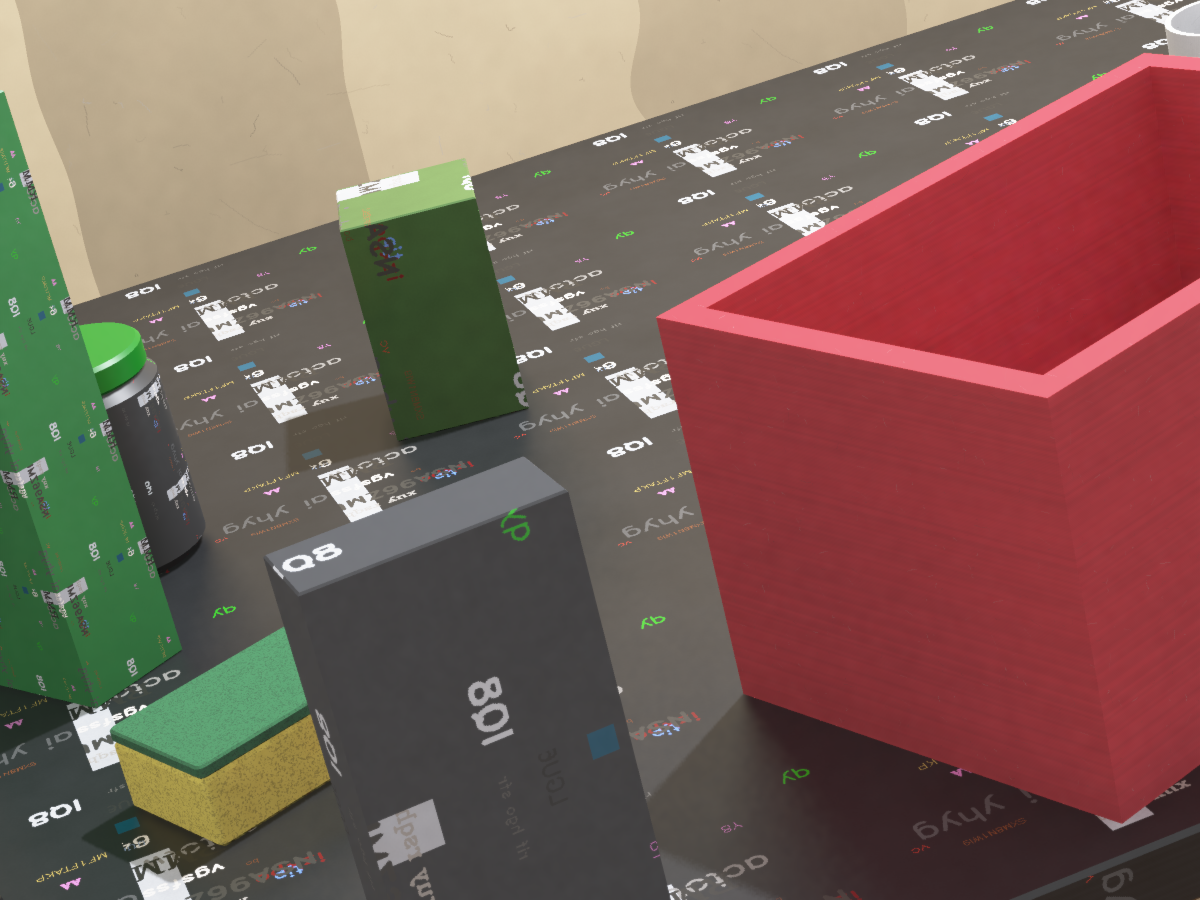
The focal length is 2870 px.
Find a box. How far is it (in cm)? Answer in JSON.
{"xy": [430, 299], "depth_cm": 148.1}
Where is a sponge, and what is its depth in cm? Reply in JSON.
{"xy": [225, 745], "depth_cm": 115.5}
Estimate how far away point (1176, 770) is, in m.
1.04
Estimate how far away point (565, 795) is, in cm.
95.3
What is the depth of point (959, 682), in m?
1.07
